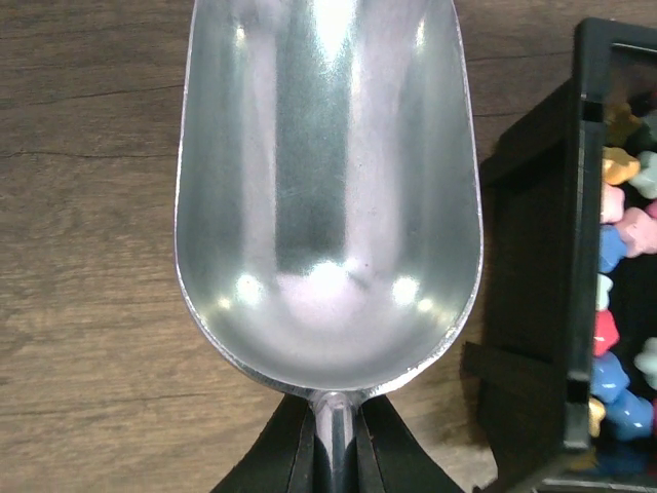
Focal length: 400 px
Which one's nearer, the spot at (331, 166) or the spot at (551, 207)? the spot at (331, 166)
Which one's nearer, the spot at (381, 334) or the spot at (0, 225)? the spot at (381, 334)
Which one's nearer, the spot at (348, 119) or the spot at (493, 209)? the spot at (348, 119)
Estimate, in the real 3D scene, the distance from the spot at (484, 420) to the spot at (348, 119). approx. 15.4 cm
